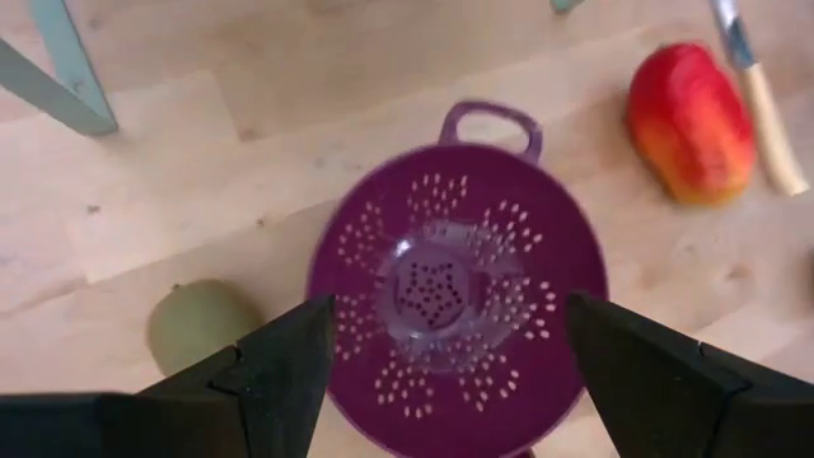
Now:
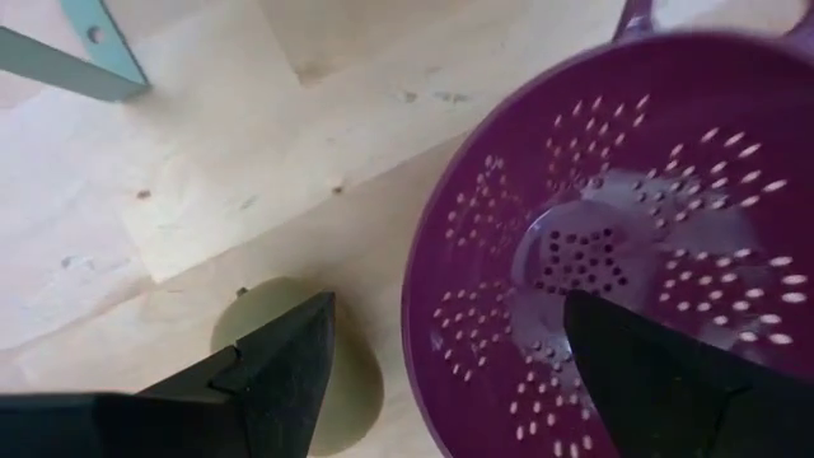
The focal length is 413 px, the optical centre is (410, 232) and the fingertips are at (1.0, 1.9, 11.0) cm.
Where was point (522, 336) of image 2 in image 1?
[389, 336]
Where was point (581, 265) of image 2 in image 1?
[431, 288]
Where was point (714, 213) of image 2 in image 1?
[510, 255]
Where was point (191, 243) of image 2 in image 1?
[129, 252]
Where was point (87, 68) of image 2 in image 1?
[75, 102]
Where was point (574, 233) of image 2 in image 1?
[427, 265]
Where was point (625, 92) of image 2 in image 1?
[453, 173]
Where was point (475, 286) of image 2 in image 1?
[356, 296]
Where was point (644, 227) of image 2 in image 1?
[472, 263]
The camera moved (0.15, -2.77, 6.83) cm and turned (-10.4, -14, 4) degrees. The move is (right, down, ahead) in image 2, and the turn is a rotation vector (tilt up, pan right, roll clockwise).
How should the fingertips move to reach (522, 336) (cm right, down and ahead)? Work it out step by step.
In image 1: (389, 336)
Lens distortion: small
With the camera's turn undone = (389, 336) rotated by (10.4, 14, -4) degrees = (495, 258)
Disparity in y = 258 − 336 = -78 px
Pixels from centre = 258 − 232 = 26 px
Depth = (focal length × move down − pixels from centre × move ahead) / disparity = (413 × (-2.77) − 26 × 6.83) / (-78) = (-1144.01 − 177.58) / (-78) = -1321.59 / (-78) = 16.9 cm
Right of the camera = (x − centre x) × depth / focal length = (522 − 410) × 16.9 / 413 = 4.6 cm
Down from the camera = (y − centre y) × depth / focal length = (336 − 232) × 16.9 / 413 = 4.3 cm
Offset = (right, down, depth) − fingertips = (4.6, 4.3, 16.9) − (1.0, 1.9, 11.0) = (3.6, 2.4, 5.9) cm
Would the fingertips close on that exact spot? no
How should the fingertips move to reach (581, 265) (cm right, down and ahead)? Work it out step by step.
In image 1: (431, 288)
Lens distortion: small
With the camera's turn undone = (431, 288) rotated by (10.4, 14, -4) degrees = (537, 208)
Disparity in y = 208 − 265 = -57 px
Pixels from centre = 208 − 232 = -24 px
Depth = (focal length × move down − pixels from centre × move ahead) / disparity = (413 × (-2.77) − (-24) × 6.83) / (-57) = (-1144.01 − (-163.92)) / (-57) = -980.09 / (-57) = 17.2 cm
Right of the camera = (x − centre x) × depth / focal length = (581 − 410) × 17.2 / 413 = 7.1 cm
Down from the camera = (y − centre y) × depth / focal length = (265 − 232) × 17.2 / 413 = 1.4 cm
Offset = (right, down, depth) − fingertips = (7.1, 1.4, 17.2) − (1.0, 1.9, 11.0) = (6.1, -0.5, 6.2) cm
Would the fingertips close on that exact spot? no
